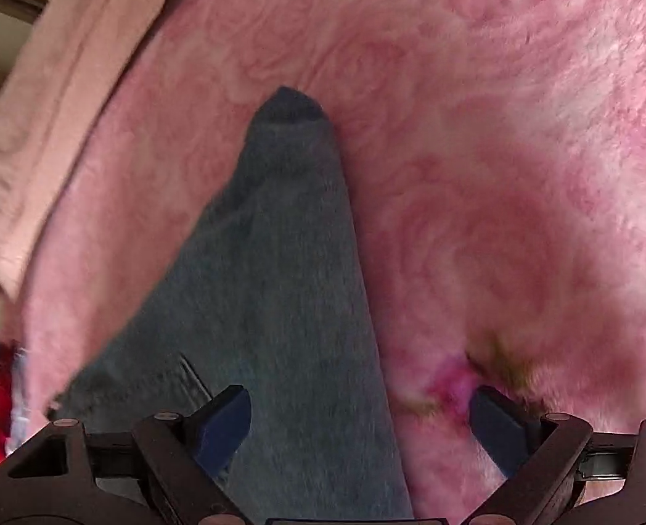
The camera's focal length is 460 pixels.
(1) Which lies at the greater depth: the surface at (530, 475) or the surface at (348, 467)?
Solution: the surface at (348, 467)
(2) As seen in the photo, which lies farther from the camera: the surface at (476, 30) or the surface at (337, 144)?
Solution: the surface at (337, 144)
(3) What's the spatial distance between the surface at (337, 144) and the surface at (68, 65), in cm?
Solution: 55.6 cm
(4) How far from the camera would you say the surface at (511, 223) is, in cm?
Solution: 16.0 cm
